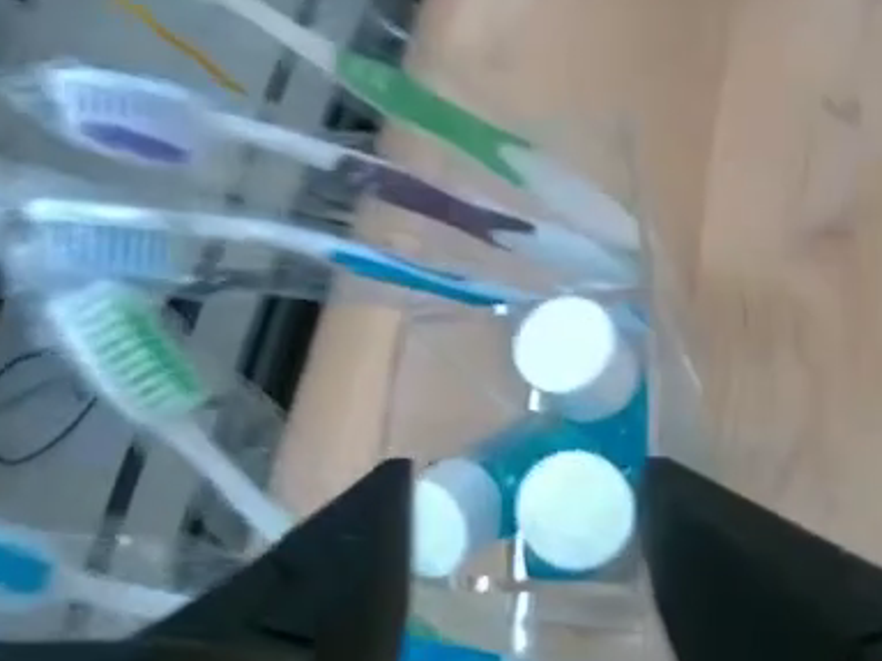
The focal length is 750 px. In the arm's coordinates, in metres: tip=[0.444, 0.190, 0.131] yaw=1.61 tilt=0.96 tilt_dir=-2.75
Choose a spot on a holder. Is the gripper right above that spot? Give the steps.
Holder: pixel (574, 424)
Going straight down, the gripper lands at: (603, 550)
Offset right in the image ≈ -0.006 m
Offset up in the image ≈ 0.031 m
Image right, in the arm's axes = (cos(yaw), sin(yaw)) = (cos(1.61), sin(1.61)) = (-0.039, 0.999)
Image up, in the arm's axes = (-sin(yaw), cos(yaw)) = (-0.999, -0.039)
Move = offset right · image right + offset up · image up = -0.006 · (-0.039, 0.999) + 0.031 · (-0.999, -0.039) = (-0.031, -0.007) m
Goal = tip + move = (0.444, 0.190) + (-0.031, -0.007) = (0.413, 0.183) m
Distance to move = √((-0.031)² + (-0.007)²) = 0.032 m
Lined up (within 0.02 m)? 0.032 ≥ 0.02, so no
